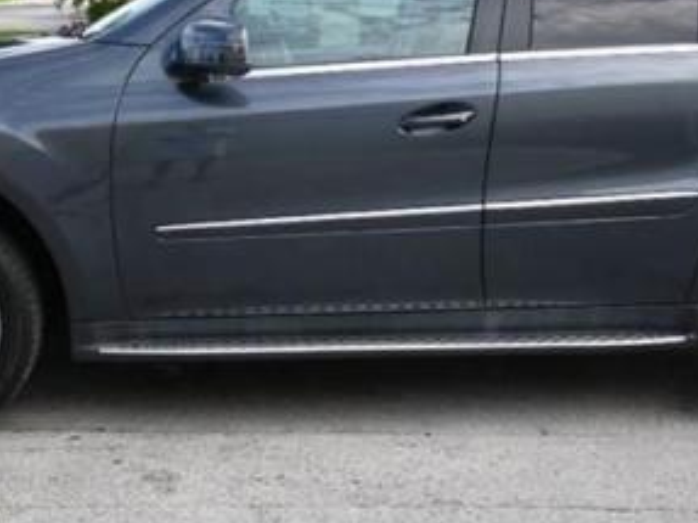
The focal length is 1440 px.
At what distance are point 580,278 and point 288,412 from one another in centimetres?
110

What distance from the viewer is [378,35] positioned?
458cm

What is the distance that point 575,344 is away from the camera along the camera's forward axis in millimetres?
4697

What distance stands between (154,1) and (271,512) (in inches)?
67.0

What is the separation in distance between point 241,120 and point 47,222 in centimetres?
67

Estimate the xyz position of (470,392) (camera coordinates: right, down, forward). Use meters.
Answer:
(0.44, 0.47, 5.24)

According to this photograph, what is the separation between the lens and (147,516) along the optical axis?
4.02 m

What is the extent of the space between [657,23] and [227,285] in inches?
65.0

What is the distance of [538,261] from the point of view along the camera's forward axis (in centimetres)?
463

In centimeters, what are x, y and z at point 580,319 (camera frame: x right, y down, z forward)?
(76, 19, 472)

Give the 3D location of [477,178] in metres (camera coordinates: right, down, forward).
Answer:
(0.41, -0.26, 4.53)

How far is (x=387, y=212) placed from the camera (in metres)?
4.50

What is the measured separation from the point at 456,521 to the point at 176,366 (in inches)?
69.7

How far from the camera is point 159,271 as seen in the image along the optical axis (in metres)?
4.49

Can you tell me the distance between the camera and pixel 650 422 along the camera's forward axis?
495 cm

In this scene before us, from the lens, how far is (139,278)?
449 cm

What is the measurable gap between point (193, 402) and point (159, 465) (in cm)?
65

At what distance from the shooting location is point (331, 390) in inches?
205
